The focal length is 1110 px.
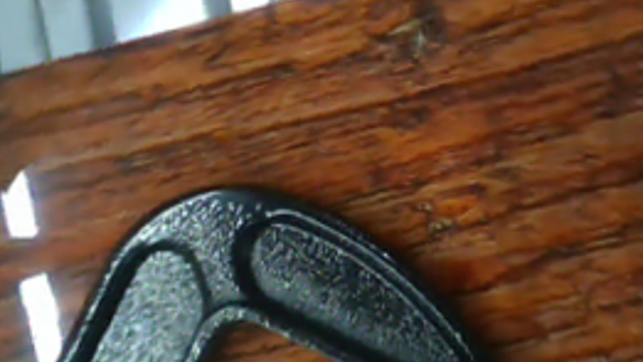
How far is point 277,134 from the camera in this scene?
1.202 ft

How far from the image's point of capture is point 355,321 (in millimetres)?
349

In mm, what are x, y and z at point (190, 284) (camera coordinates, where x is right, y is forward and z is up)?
(-41, 358, -33)

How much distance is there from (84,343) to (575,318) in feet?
0.513

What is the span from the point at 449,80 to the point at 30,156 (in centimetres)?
14.1

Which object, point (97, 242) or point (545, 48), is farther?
point (97, 242)

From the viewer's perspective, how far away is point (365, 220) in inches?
14.23

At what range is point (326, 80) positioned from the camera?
0.362 m

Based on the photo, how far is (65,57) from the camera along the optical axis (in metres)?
0.377

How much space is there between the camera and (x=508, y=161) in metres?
0.353

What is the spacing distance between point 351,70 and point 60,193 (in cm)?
10.5

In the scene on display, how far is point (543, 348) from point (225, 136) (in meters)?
0.124

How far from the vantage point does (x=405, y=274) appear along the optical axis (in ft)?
1.130

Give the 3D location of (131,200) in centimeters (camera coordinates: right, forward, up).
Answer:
(-6.2, 37.5, -0.6)

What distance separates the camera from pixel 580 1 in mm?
348

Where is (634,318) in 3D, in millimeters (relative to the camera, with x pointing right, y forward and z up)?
(99, 347, -44)

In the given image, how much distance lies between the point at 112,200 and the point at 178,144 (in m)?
0.029

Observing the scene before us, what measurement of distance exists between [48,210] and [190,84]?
63 millimetres

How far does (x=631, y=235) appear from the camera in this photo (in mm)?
347
